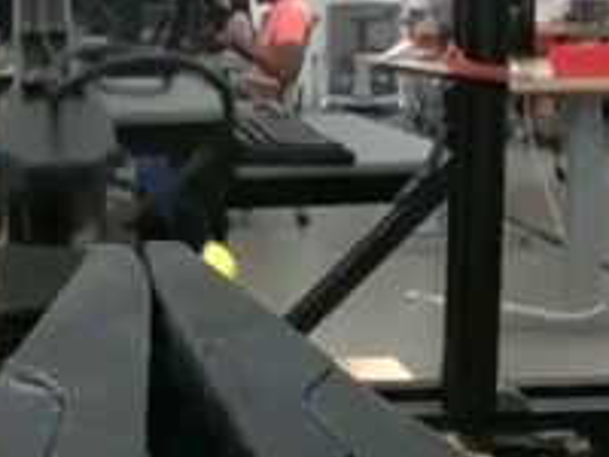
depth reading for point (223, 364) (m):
0.080
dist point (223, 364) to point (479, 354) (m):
0.831
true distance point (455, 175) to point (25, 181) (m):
0.458
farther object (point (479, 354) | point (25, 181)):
point (479, 354)
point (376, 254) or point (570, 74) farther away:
point (570, 74)
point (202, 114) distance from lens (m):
1.357
